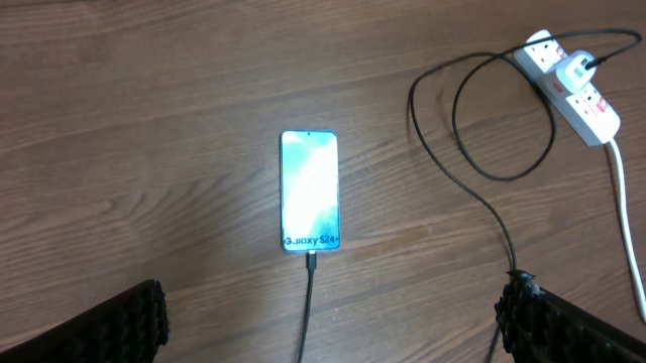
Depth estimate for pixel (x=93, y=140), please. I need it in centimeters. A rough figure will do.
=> 39 cm
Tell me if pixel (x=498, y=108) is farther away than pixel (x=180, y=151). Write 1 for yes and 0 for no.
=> 1
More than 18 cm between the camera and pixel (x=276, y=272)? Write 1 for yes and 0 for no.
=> 1
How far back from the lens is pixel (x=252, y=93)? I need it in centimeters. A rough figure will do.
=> 44 cm
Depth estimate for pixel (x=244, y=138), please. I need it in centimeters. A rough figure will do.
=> 43 cm
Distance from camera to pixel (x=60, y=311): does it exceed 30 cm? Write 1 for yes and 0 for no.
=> 1
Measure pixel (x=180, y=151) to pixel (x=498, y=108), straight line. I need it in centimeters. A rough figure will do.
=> 47 cm
